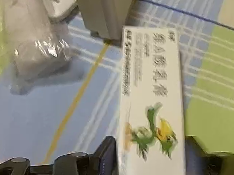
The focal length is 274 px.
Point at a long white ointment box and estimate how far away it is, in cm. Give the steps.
Position in the image: (152, 101)
Edge pixels: (119, 121), (184, 121)
Size in pixels = 184 - 119 = 65 px
Actual size ≈ 3.3 cm
Depth = focal length * actual size / size in pixels = 274 * 3.3 / 65 = 13.9 cm
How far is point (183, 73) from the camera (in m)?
0.203
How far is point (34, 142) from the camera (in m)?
0.172
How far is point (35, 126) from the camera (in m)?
0.177
